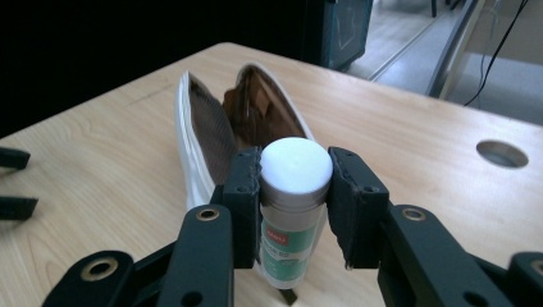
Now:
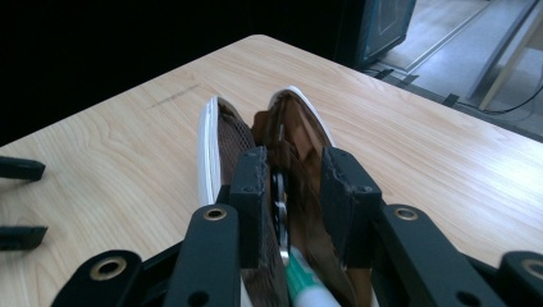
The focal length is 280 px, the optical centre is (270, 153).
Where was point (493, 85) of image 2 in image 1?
[444, 87]
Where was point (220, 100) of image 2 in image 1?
[193, 78]
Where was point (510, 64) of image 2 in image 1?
[454, 68]
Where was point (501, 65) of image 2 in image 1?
[448, 70]
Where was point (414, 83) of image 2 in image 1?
hidden
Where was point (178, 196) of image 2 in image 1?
[159, 169]
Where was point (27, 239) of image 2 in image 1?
[19, 210]
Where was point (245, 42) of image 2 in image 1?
[213, 49]
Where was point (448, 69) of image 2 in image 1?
[405, 77]
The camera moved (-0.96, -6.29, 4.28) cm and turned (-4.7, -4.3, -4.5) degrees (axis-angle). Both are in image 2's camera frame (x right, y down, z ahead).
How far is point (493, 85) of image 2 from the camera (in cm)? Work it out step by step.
Match in image 1: (444, 87)
Lens distortion: small
With the camera's turn undone = (444, 87) rotated by (4.7, 4.3, 4.5) degrees = (485, 74)
Parallax in y = 74 - 85 = -11 px
Pixels from centre = 74 - 153 = -79 px
Depth = (focal length · move down - pixels from centre · move ahead) / parallax = (280 · (-6.29) - (-79) · 4.28) / (-11) = (-1761.2 - (-338.12)) / (-11) = -1423.08 / (-11) = 129.4 cm
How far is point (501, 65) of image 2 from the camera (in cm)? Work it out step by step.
Match in image 1: (448, 70)
Lens distortion: small
With the camera's turn undone = (448, 70) rotated by (4.7, 4.3, 4.5) degrees = (492, 55)
Parallax in y = 55 - 65 = -10 px
Pixels from centre = 55 - 153 = -98 px
Depth = (focal length · move down - pixels from centre · move ahead) / parallax = (280 · (-6.29) - (-98) · 4.28) / (-10) = (-1761.2 - (-419.44)) / (-10) = -1341.76 / (-10) = 134.2 cm
